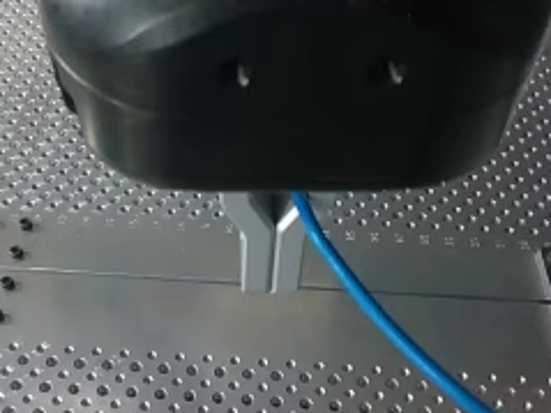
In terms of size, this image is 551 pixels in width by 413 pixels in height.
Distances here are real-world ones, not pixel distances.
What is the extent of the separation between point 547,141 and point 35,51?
509 millimetres

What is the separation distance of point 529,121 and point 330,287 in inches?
11.26

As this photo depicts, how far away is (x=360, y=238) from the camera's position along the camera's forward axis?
57.9 centimetres

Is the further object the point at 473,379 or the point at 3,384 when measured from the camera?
the point at 473,379

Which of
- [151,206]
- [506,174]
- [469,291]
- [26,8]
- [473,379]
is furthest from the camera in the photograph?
[26,8]

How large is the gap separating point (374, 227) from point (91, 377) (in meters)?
0.26

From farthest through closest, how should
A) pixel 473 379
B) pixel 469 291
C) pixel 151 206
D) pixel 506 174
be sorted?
pixel 506 174, pixel 151 206, pixel 469 291, pixel 473 379

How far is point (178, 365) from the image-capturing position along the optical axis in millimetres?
485

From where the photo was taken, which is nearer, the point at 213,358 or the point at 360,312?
the point at 213,358

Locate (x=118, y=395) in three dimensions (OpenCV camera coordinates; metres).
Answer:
(-0.107, 0.129, 0.466)

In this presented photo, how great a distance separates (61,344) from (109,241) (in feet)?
0.33

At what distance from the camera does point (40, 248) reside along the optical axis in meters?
0.55

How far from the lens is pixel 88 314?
50.7 cm

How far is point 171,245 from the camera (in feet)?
1.83

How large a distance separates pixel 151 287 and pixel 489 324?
255 mm

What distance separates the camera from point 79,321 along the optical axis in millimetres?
503

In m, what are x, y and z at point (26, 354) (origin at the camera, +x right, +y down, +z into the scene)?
(-0.177, 0.105, 0.481)

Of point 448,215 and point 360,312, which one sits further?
point 448,215

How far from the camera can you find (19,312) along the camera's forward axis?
0.50 metres

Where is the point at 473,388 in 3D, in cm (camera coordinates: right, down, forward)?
(13.8, 12.7, 49.6)

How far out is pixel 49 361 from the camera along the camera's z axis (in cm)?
48.1

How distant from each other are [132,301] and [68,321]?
5.0 cm

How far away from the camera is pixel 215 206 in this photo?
1.945 ft
